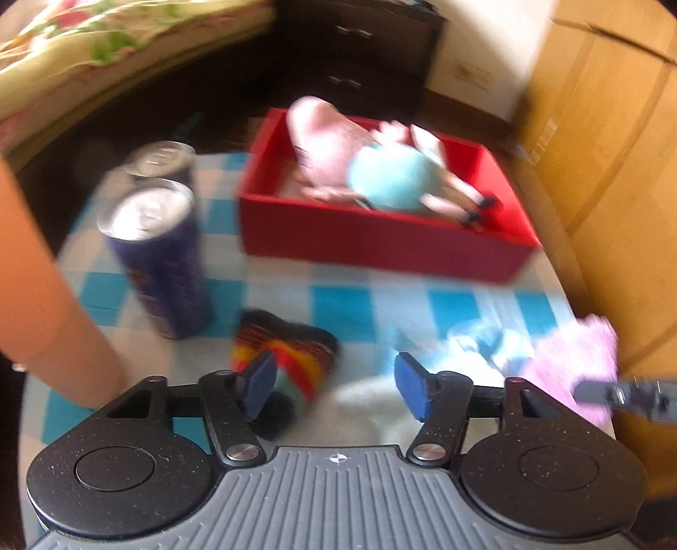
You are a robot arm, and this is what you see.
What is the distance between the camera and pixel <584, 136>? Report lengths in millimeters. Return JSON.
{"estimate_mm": 604}

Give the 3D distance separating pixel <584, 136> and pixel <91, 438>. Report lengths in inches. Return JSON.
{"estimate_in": 40.8}

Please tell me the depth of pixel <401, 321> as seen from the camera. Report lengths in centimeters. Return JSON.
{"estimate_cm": 26.8}

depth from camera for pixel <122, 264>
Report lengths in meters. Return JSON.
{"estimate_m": 0.148}

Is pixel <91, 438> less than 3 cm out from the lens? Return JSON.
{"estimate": false}

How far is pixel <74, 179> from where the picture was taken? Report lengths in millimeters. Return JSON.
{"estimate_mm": 357}

